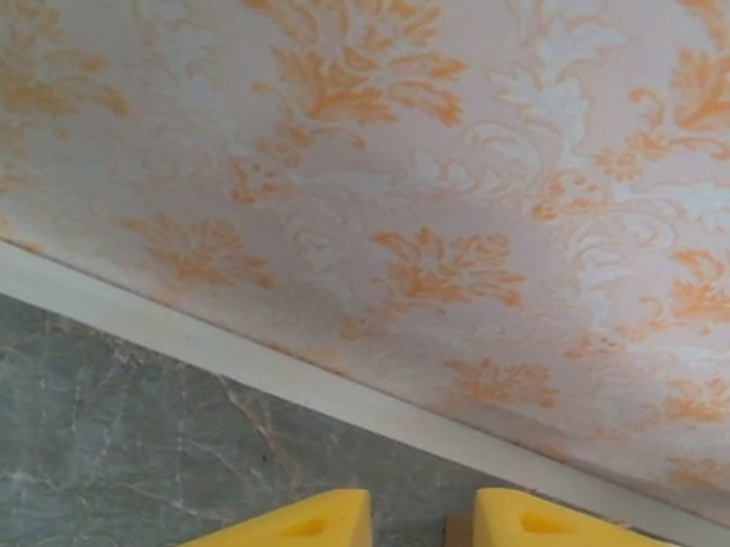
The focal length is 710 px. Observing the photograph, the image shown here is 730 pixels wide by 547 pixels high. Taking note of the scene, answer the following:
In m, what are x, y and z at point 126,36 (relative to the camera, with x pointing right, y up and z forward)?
(-0.060, 0.060, 0.180)

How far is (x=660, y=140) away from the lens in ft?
0.562

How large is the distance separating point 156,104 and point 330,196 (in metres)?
0.056

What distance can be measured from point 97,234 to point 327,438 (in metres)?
0.125

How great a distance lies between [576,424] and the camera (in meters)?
0.339

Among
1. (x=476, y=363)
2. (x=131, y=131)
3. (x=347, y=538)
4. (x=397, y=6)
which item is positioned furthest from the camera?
(x=476, y=363)

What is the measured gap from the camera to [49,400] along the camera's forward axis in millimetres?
260

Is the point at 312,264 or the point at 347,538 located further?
the point at 312,264

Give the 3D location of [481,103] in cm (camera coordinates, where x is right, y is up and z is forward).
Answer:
(2.9, 4.3, 17.4)

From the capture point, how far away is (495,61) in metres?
0.161

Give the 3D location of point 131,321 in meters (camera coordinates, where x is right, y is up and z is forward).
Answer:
(-0.091, -0.019, 0.284)

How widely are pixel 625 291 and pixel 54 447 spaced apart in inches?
8.08

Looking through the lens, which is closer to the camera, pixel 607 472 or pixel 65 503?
pixel 65 503

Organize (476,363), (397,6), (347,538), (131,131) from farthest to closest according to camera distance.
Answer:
(476,363) → (131,131) → (397,6) → (347,538)

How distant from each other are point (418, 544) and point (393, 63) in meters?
0.220

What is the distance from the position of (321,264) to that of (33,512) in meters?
0.128

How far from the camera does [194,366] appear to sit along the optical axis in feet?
0.949

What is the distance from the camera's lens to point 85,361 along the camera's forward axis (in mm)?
271

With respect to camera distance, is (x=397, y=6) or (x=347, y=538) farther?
(x=397, y=6)

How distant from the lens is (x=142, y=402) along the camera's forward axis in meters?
0.275

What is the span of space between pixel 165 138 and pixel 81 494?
0.131 metres

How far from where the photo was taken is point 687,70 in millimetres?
152

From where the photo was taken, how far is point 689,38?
14.5cm
